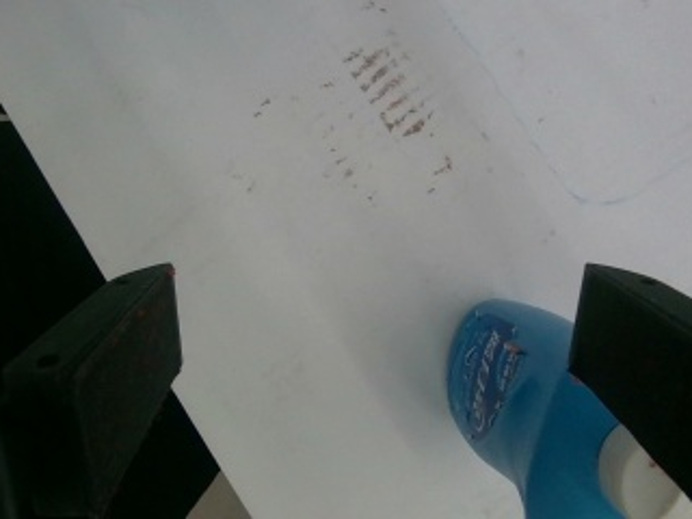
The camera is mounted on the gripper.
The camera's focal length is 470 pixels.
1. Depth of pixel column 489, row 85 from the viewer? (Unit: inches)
13
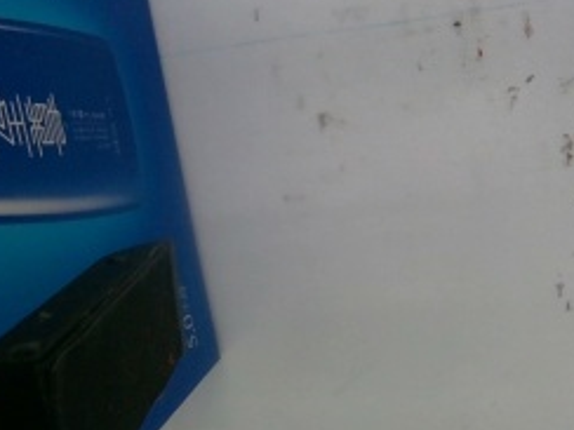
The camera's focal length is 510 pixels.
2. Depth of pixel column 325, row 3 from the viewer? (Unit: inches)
10
